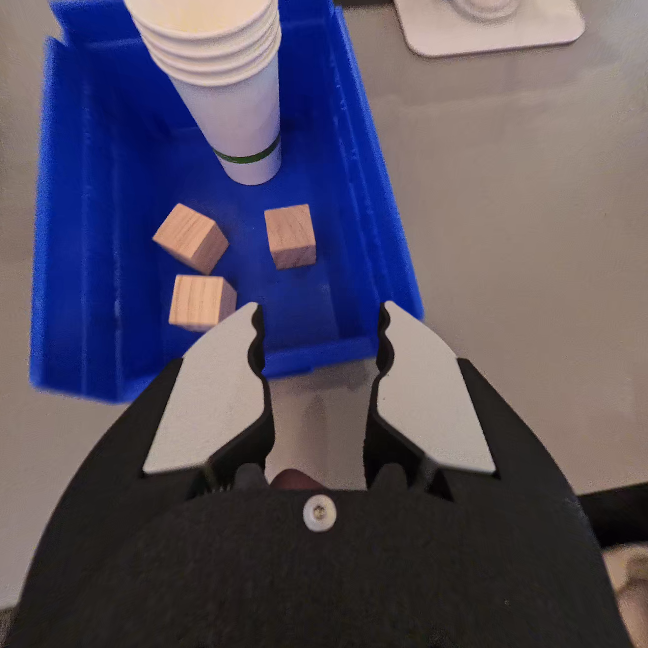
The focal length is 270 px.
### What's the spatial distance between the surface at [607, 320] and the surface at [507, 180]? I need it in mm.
172 millimetres

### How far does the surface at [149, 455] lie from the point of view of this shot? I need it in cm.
6.2 centimetres

